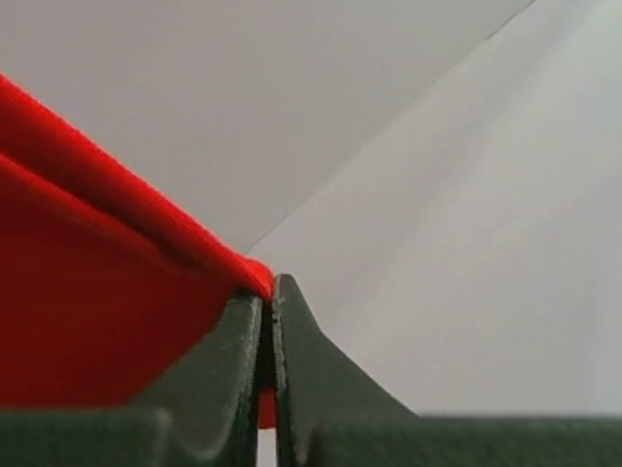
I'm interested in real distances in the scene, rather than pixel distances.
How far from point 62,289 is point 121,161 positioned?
56.5cm

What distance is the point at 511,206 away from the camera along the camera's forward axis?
1.758 feet

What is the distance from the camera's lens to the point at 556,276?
468 mm

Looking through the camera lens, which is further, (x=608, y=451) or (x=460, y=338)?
(x=460, y=338)

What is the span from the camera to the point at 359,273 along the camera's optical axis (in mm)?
621

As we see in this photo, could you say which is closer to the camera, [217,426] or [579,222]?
[217,426]

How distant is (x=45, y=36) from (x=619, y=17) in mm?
493

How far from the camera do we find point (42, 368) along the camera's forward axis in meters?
0.168

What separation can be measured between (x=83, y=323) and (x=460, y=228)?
0.434m

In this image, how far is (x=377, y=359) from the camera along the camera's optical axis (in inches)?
21.35

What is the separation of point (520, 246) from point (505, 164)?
89 millimetres

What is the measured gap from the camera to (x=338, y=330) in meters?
0.594

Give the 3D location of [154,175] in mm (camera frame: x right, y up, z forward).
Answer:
(-160, 59, 715)

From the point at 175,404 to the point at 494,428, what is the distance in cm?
5.4

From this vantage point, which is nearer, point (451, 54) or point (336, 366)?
point (336, 366)

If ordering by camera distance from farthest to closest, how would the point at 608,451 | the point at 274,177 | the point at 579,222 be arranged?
the point at 274,177, the point at 579,222, the point at 608,451

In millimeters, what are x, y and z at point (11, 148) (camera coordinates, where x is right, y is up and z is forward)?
(-59, 17, 137)

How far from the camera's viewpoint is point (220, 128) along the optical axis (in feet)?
2.307

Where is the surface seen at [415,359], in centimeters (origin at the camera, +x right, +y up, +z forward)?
(7.4, -8.9, 51.4)

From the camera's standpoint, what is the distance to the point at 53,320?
0.162 meters

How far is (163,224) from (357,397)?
0.232 ft

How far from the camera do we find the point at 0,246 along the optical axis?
0.150 meters

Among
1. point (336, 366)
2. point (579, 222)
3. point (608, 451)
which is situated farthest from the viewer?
point (579, 222)
